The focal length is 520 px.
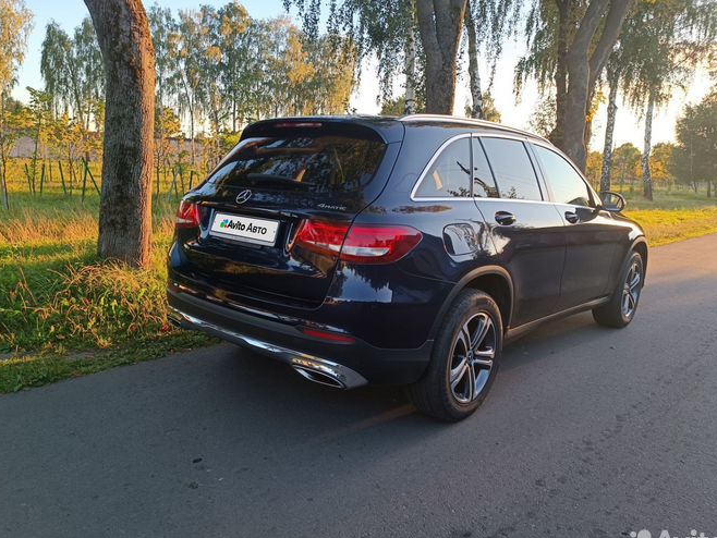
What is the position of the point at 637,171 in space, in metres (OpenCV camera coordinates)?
(33.25, -11.59, 63.07)

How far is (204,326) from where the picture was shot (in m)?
3.19

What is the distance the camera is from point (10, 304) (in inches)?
177

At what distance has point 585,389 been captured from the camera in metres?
3.89

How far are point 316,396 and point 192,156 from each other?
1492 centimetres

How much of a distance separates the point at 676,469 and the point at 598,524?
79 centimetres

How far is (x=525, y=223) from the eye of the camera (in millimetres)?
3757

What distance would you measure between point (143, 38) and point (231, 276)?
10.4 ft

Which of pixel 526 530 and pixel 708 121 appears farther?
pixel 708 121

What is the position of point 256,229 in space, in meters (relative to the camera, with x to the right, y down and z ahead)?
(-0.59, -0.23, 3.00)

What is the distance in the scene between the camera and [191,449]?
9.11ft

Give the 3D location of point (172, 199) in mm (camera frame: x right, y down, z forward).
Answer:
(-6363, -2365, 17737)

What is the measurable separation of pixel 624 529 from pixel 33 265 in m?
5.54

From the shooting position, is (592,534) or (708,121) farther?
(708,121)

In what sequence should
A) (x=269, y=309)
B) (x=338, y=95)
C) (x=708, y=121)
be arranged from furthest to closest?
(x=708, y=121)
(x=338, y=95)
(x=269, y=309)

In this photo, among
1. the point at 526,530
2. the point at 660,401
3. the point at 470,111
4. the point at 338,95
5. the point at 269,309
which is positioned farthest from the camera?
the point at 338,95

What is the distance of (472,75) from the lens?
17345 millimetres

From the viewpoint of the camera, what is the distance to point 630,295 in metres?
5.70

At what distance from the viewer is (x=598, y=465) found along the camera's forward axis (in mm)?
2850

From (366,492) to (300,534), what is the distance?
0.42 meters

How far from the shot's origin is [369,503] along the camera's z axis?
94.9 inches

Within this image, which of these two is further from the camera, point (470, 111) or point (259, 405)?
point (470, 111)

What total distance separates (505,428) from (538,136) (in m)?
2.56
